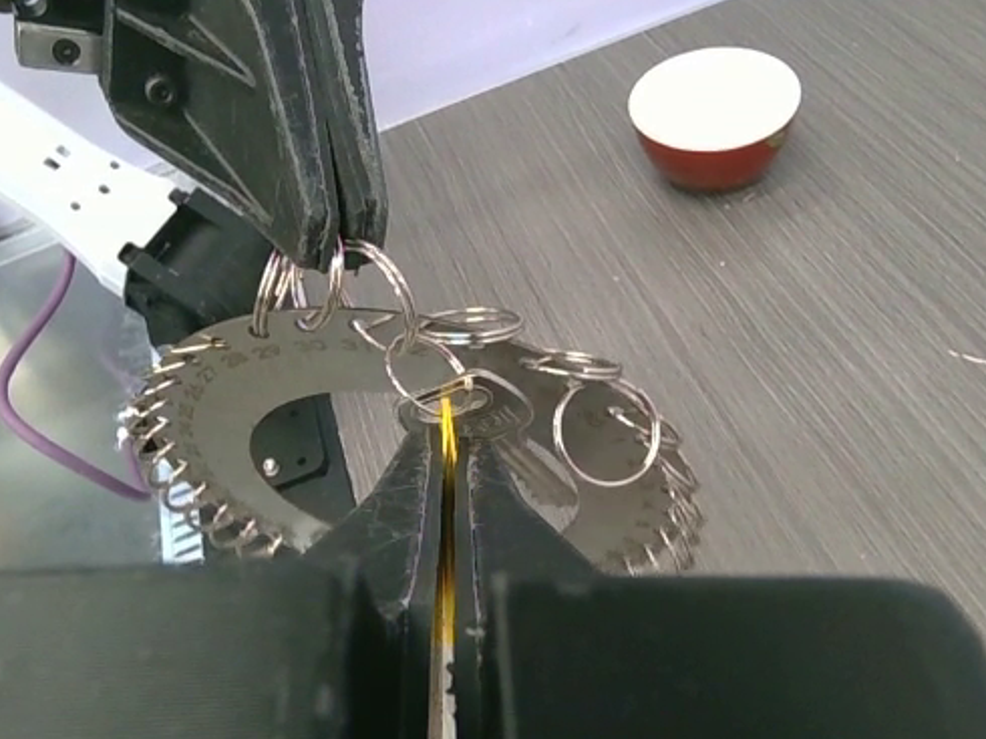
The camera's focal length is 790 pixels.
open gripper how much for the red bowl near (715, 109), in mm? 106 mm
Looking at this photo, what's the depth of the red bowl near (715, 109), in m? 0.570 m
